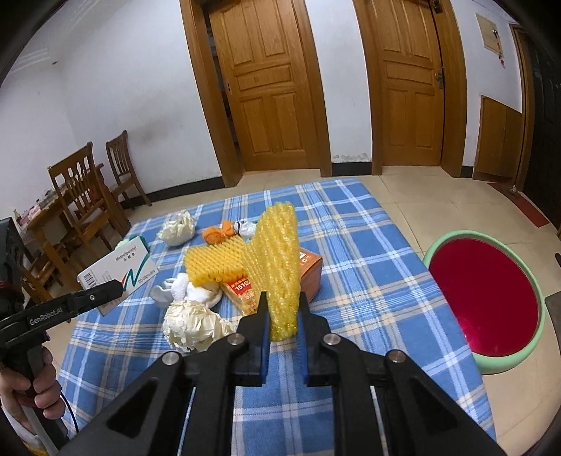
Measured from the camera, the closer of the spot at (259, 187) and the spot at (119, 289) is the spot at (119, 289).
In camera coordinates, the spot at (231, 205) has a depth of 43.3 cm.
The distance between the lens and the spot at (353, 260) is 25.6 cm.
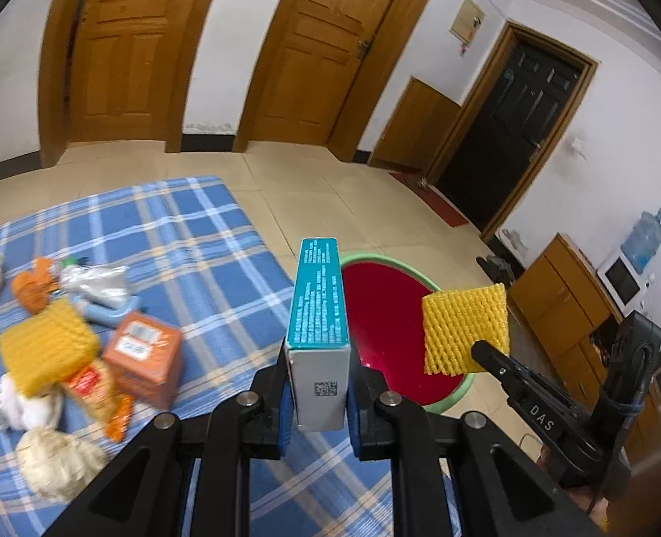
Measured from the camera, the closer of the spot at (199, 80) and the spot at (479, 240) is the spot at (199, 80).
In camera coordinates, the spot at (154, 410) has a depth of 15.4 cm.
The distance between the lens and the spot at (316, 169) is 185.3 cm.
